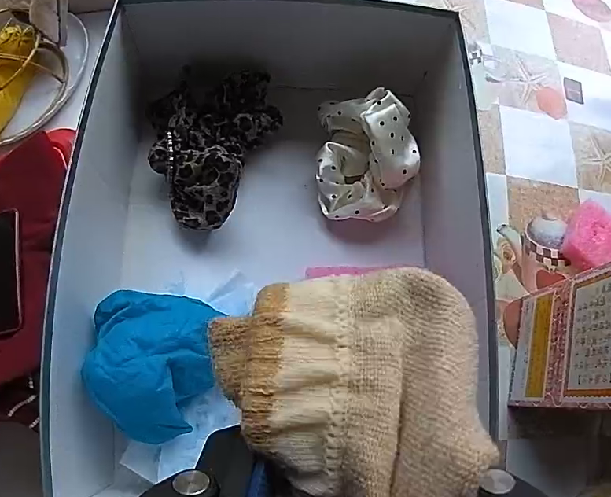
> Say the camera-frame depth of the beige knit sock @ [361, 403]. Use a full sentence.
Along the camera's viewing axis, the beige knit sock @ [361, 403] is 3.1 inches out.
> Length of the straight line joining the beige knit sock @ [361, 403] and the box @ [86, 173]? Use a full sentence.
The distance from the beige knit sock @ [361, 403] to the box @ [86, 173] is 8.1 inches.
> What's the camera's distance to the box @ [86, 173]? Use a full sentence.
The box @ [86, 173] sits 9.1 inches from the camera.
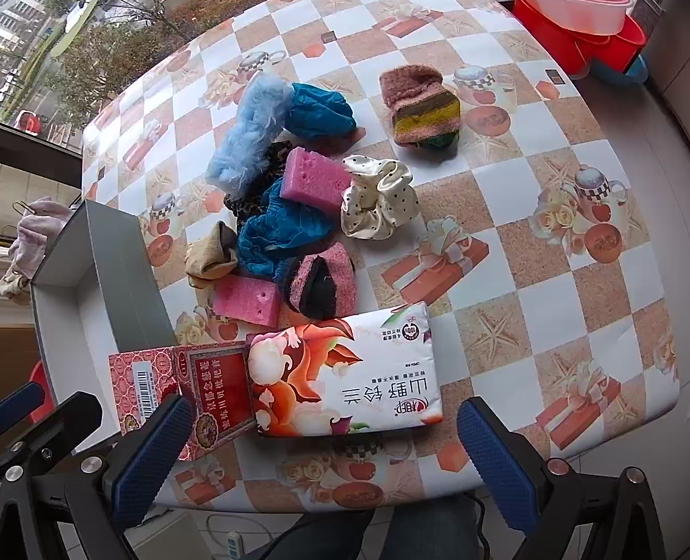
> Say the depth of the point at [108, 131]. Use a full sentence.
Along the camera's viewing axis, the point at [108, 131] is 17.1 inches out.
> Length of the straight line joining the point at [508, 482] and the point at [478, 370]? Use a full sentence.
The distance from the point at [508, 482] to the point at [478, 370] is 8.6 inches.
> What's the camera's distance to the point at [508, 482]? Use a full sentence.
The point at [508, 482] sits 2.6 inches from the camera.
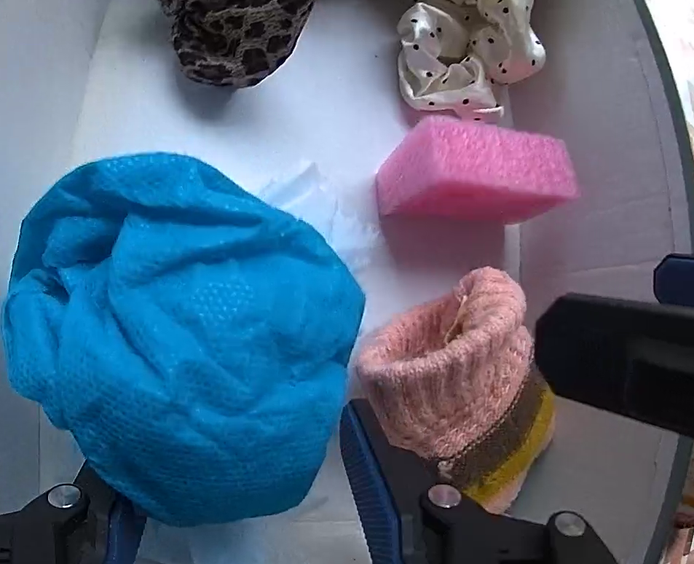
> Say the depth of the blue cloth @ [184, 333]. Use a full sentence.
Along the camera's viewing axis, the blue cloth @ [184, 333] is 2.7 inches out.
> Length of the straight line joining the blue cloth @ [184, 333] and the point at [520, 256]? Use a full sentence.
The distance from the blue cloth @ [184, 333] to the point at [520, 256] is 6.9 inches.
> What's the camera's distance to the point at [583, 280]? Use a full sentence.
The point at [583, 280] sits 6.5 inches from the camera.
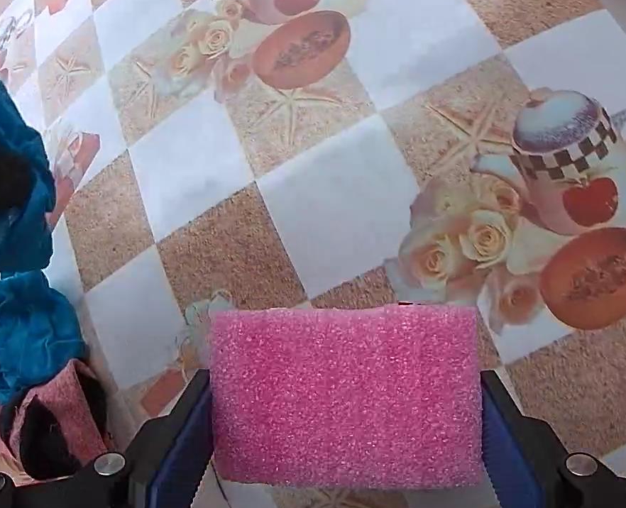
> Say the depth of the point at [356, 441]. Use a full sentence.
Along the camera's viewing axis, the point at [356, 441] is 3.8 inches out.
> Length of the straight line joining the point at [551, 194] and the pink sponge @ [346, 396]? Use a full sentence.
The distance from the point at [551, 194] to the pink sponge @ [346, 396] is 5.0 inches.
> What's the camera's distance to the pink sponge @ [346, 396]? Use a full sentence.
The pink sponge @ [346, 396] sits 3.9 inches from the camera.
